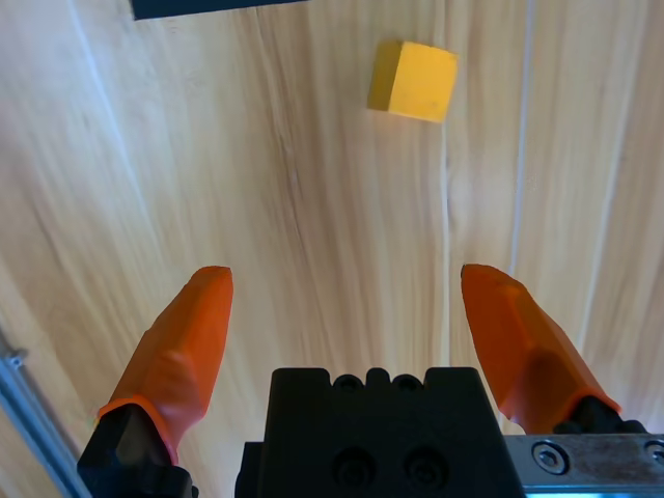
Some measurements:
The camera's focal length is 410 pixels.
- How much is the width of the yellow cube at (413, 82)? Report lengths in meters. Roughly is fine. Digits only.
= 0.05
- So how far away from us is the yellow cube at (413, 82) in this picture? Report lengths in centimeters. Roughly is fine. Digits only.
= 24
